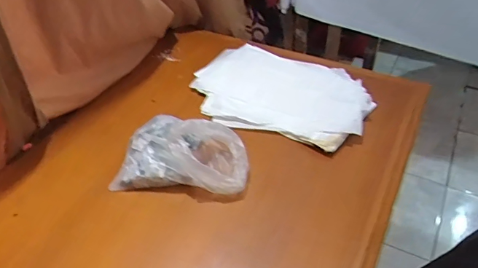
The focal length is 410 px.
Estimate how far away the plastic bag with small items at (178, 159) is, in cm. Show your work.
Endpoints: (124, 158), (249, 163)
Actual size ≈ 26.5 cm
Apparent size = sqrt((249 - 124)^2 + (163 - 158)^2) = 125 px
Depth = focal length * actual size / apparent size = 410 * 26.5 / 125 = 86.9 cm
